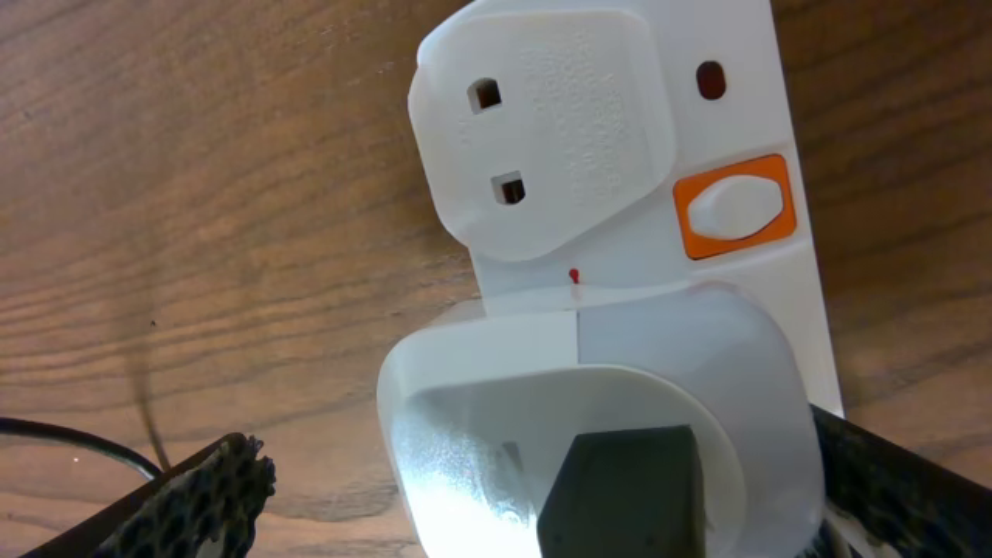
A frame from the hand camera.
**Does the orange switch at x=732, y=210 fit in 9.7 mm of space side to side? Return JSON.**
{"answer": false}

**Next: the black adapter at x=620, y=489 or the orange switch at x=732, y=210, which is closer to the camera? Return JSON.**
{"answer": "black adapter"}

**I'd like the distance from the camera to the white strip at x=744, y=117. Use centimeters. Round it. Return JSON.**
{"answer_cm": 9}

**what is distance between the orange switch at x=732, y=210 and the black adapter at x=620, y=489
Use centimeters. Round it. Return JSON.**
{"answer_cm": 6}

